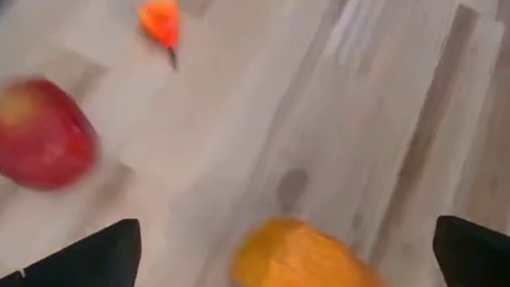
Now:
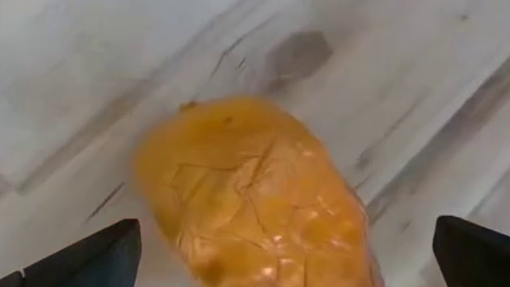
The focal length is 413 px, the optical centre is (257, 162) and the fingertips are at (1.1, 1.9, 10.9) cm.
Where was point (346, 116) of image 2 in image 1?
[333, 203]
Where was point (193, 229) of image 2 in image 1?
[264, 285]
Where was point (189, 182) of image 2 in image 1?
[255, 265]
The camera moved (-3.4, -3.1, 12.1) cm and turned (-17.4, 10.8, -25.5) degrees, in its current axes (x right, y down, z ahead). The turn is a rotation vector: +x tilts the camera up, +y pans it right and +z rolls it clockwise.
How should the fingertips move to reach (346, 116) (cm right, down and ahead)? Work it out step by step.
In image 1: (333, 203)
Lens distortion: small
With the camera's turn undone = (333, 203) rotated by (17.4, -10.8, 25.5) degrees = (259, 92)
Parallax in x = 259 - 346 = -87 px
Pixels from centre = 259 - 257 = 2 px
Depth = (focal length × move right - pixels from centre × move ahead) / parallax = (413 × (-3.4) - 2 × 12.1) / (-87) = (-1404.2 - 24.2) / (-87) = -1428.4 / (-87) = 16.4 cm
Right of the camera = (x - centre x) × depth / focal length = (346 - 257) × 16.4 / 413 = 3.5 cm
Down from the camera = (y - centre y) × depth / focal length = (116 - 162) × 16.4 / 413 = -1.8 cm
From the fingertips = (right, down, depth) - fingertips = (3.5, -1.8, 16.4) - (1.1, 1.9, 10.9) = (2.4, -3.7, 5.5) cm
Between the fingers? no
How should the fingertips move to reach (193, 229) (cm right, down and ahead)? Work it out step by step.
In image 1: (264, 285)
Lens distortion: small
With the camera's turn undone = (264, 285) rotated by (17.4, -10.8, 25.5) degrees = (163, 135)
Parallax in y = 135 - 229 = -94 px
Pixels from centre = 135 - 162 = -27 px
Depth = (focal length × move down - pixels from centre × move ahead) / parallax = (413 × (-3.1) - (-27) × 12.1) / (-94) = (-1280.3 - (-326.7)) / (-94) = -953.6 / (-94) = 10.1 cm
Right of the camera = (x - centre x) × depth / focal length = (193 - 257) × 10.1 / 413 = -1.6 cm
Down from the camera = (y - centre y) × depth / focal length = (229 - 162) × 10.1 / 413 = 1.6 cm
From the fingertips = (right, down, depth) - fingertips = (-1.6, 1.6, 10.1) - (1.1, 1.9, 10.9) = (-2.7, -0.3, -0.8) cm
Between the fingers? maybe
